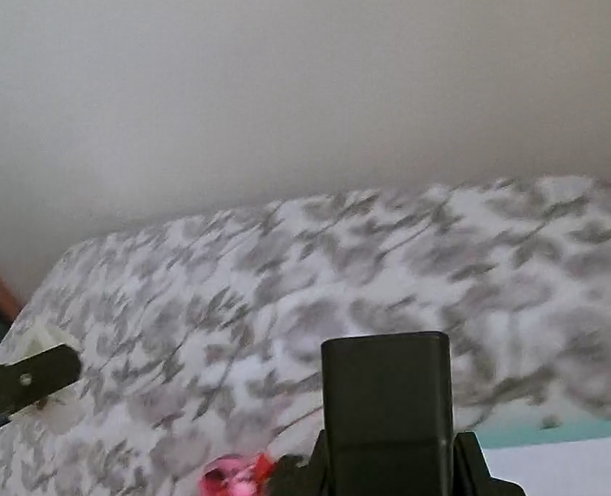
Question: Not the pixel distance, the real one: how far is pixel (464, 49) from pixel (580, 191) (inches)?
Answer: 7.0in

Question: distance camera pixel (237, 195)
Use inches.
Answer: 25.2in

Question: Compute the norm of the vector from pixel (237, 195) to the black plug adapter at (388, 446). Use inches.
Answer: 22.7in

